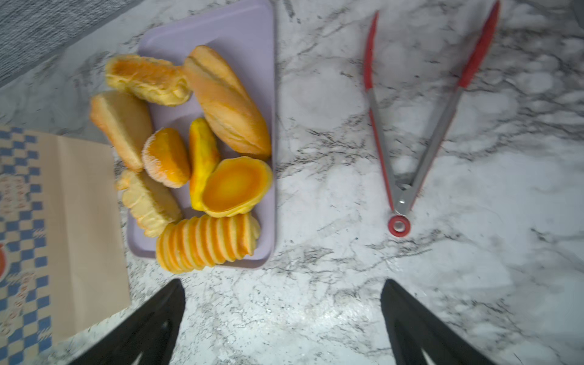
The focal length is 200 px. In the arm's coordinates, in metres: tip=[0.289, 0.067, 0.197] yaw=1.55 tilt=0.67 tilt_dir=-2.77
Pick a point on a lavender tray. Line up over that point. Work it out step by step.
Lavender tray: pixel (240, 28)
Spot straight below the gripper: (321, 236)
Gap right in the image ≈ -0.119 m
Gap up in the image ≈ 0.305 m
Image right, in the arm's axes = (cos(yaw), sin(yaw)) = (cos(1.55), sin(1.55)) = (0.021, 1.000)
Image up, in the arm's axes = (-sin(yaw), cos(yaw)) = (-1.000, 0.021)
Move = gap right · image right + gap up · image up = -0.119 · (0.021, 1.000) + 0.305 · (-1.000, 0.021) = (-0.307, -0.113) m
Target = tip + move = (0.289, 0.067) + (-0.307, -0.113) = (-0.018, -0.046) m
Distance to move = √((-0.307)² + (-0.113)²) = 0.327 m
Lined up before moving (within 0.02 m)? 0.327 ≥ 0.02, so no
